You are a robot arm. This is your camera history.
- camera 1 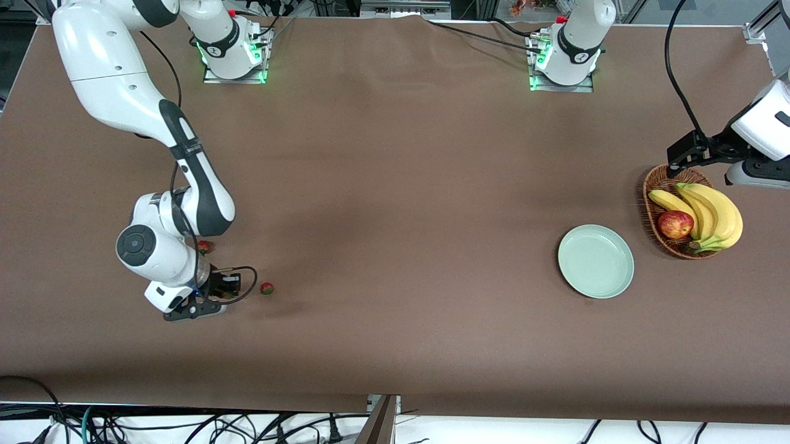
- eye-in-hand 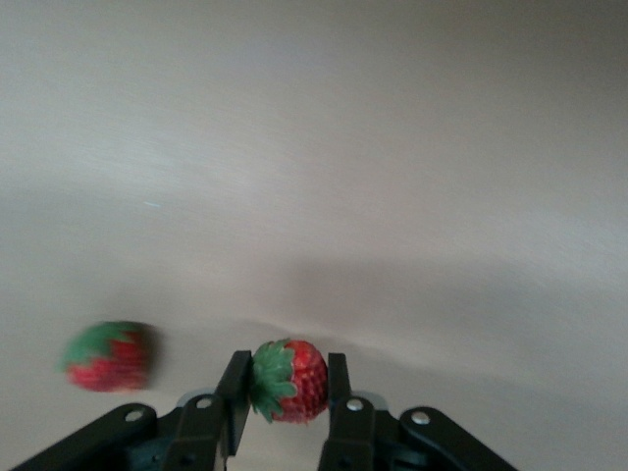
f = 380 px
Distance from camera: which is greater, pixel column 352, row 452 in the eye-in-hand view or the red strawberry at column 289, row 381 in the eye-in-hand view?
red strawberry at column 289, row 381 in the eye-in-hand view

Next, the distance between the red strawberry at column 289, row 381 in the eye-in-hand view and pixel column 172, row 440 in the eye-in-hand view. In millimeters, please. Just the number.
44

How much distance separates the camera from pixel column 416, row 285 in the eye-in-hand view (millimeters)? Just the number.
181

